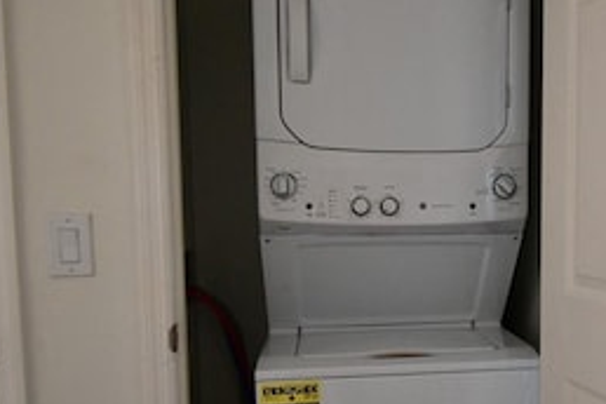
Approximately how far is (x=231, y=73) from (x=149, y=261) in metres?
1.10

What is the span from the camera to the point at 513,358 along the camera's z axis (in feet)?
4.94

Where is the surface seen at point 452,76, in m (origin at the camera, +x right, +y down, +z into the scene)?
(0.39, -0.32, 1.65)

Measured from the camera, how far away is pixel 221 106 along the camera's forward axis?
2377mm

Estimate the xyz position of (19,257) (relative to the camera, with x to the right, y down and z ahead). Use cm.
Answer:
(-53, 12, 143)

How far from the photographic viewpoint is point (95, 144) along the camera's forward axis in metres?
1.44

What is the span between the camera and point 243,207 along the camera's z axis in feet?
7.78

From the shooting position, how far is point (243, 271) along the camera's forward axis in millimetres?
2364

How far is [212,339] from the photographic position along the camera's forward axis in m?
2.35

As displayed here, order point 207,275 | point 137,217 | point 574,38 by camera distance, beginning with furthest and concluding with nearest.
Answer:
point 207,275
point 137,217
point 574,38

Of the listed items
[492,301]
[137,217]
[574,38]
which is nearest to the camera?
[574,38]

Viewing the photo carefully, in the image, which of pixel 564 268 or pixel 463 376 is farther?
pixel 463 376

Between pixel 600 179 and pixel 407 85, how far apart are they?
0.67 meters

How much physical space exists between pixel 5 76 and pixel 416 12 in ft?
2.94

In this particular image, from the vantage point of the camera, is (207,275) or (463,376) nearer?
(463,376)

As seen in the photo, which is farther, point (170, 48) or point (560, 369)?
point (170, 48)

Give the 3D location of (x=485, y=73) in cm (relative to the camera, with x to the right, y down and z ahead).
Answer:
(48, -33, 166)

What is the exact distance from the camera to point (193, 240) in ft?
7.70

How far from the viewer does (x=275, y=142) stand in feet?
5.54

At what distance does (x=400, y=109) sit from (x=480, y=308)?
2.03ft

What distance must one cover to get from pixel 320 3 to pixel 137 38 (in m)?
0.47

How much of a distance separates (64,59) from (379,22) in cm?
70

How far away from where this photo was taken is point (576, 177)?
3.86ft
